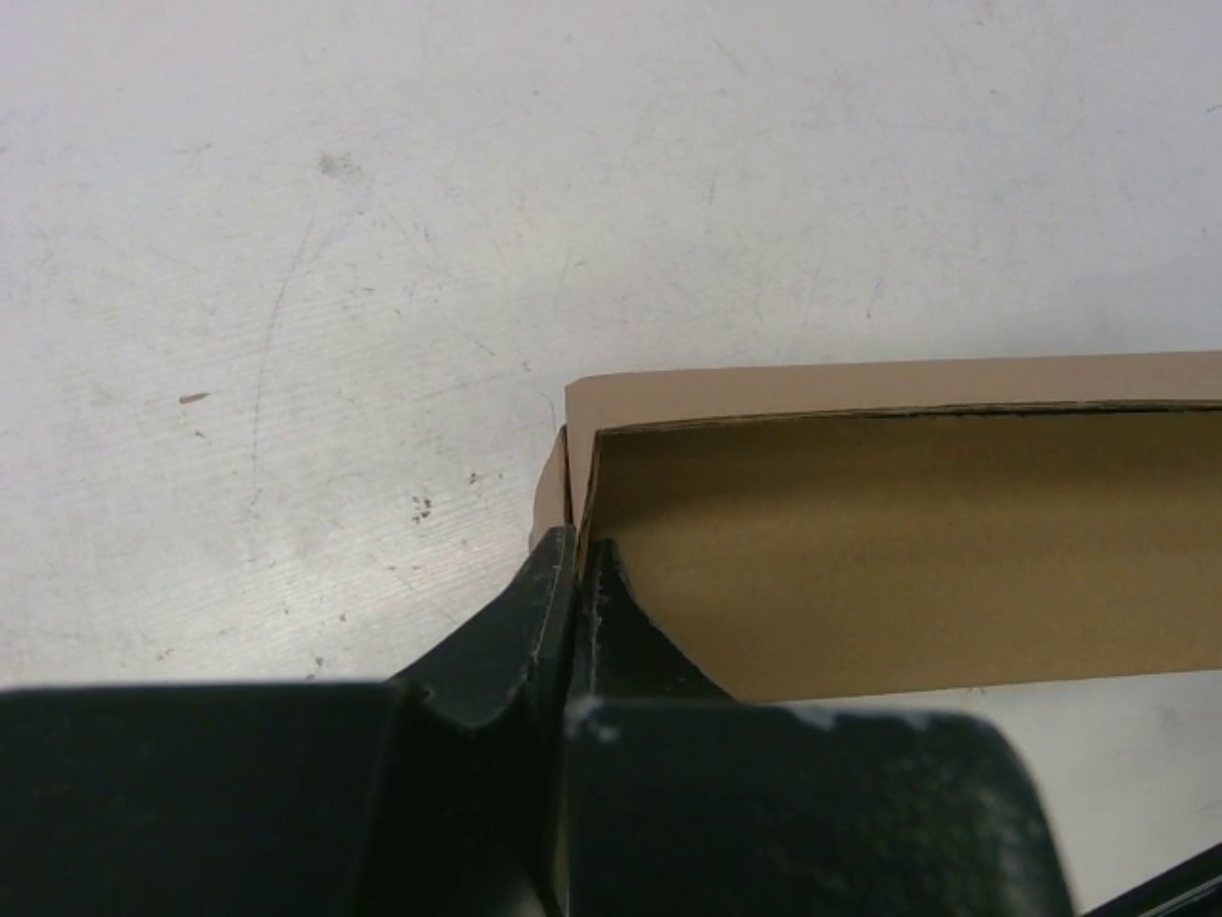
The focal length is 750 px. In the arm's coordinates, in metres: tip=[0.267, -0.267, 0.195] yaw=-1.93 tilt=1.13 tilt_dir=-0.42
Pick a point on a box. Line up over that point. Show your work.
Box: at (888, 526)
Going straight down, the gripper lands at: (537, 606)
Gap right in the image ~ 0.101 m
Gap up in the image ~ 0.020 m
Image right, in the arm's axes = (cos(yaw), sin(yaw)) = (cos(-1.93), sin(-1.93)) = (-0.352, -0.936)
Image up, in the arm's axes = (-sin(yaw), cos(yaw)) = (0.936, -0.352)
Move = gap right * image right + gap up * image up = 0.101 * (-0.352, -0.936) + 0.020 * (0.936, -0.352) = (-0.017, -0.102) m
Target = tip + move = (0.267, -0.267) + (-0.017, -0.102) = (0.250, -0.369) m
Distance to move = sqrt((-0.017)**2 + (-0.102)**2) = 0.103 m
Lined up to begin with (within 0.02 m)? 0.103 >= 0.02, so no
